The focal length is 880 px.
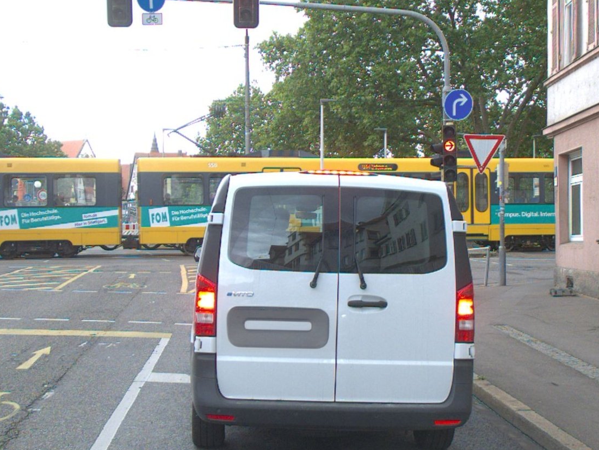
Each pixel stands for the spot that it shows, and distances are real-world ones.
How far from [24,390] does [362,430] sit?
4.00 metres

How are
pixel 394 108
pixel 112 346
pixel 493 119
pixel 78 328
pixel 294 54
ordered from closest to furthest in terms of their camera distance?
1. pixel 112 346
2. pixel 78 328
3. pixel 394 108
4. pixel 294 54
5. pixel 493 119

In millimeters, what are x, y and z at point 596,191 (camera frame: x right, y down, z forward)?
(5669, -607, 16865)

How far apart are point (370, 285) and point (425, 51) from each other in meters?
48.5

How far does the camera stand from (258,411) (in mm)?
5370

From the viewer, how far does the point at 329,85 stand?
44.6 m

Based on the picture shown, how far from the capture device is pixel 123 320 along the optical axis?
13.5 metres

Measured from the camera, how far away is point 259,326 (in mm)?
5406

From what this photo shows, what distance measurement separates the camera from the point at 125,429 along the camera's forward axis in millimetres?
6678

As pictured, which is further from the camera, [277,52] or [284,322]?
[277,52]

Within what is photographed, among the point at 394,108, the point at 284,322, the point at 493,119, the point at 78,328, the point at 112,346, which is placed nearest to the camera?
the point at 284,322

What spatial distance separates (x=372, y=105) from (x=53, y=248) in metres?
17.7

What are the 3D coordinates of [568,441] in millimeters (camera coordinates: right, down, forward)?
(1926, 1476, 6301)

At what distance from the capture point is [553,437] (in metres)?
6.48

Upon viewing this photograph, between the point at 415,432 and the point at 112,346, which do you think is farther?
the point at 112,346

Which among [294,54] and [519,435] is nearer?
[519,435]

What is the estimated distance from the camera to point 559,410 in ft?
23.4

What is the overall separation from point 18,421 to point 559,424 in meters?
4.19

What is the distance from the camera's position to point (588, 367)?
9.61 meters

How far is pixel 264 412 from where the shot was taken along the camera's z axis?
539cm

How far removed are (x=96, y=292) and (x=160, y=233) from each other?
46.5ft

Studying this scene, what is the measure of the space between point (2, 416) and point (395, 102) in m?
37.3

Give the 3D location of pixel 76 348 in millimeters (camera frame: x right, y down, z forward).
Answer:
(-2705, 1431, 10632)
